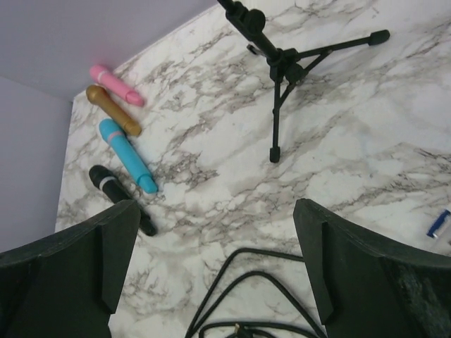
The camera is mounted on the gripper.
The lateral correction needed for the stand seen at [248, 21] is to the right.
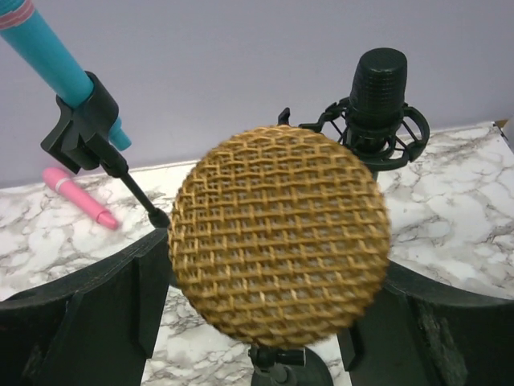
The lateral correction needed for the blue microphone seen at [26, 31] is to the left.
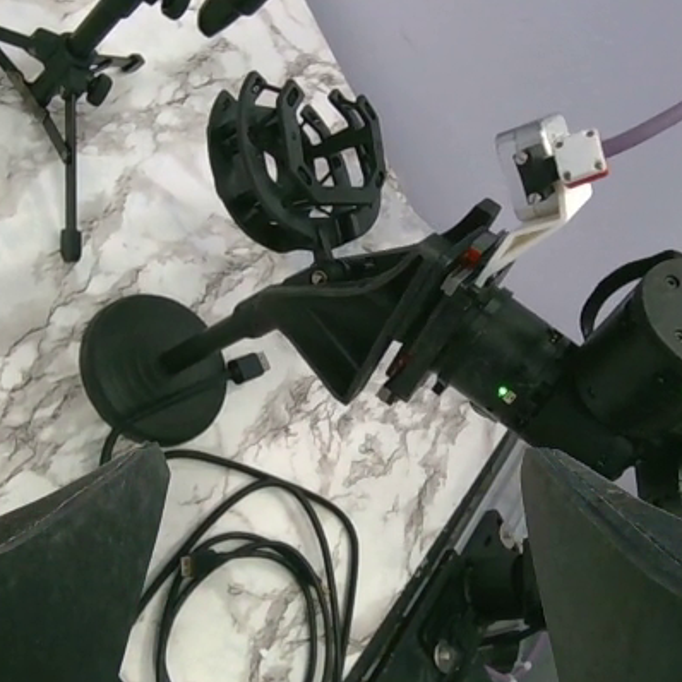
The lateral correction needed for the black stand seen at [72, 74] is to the left.
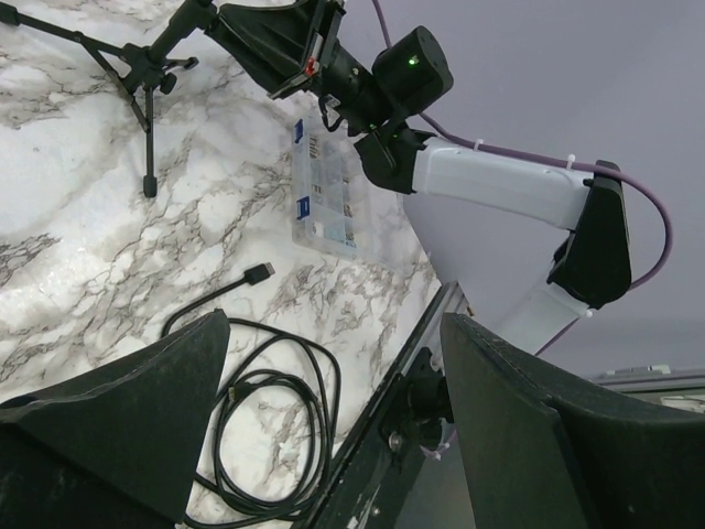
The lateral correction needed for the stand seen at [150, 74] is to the left.
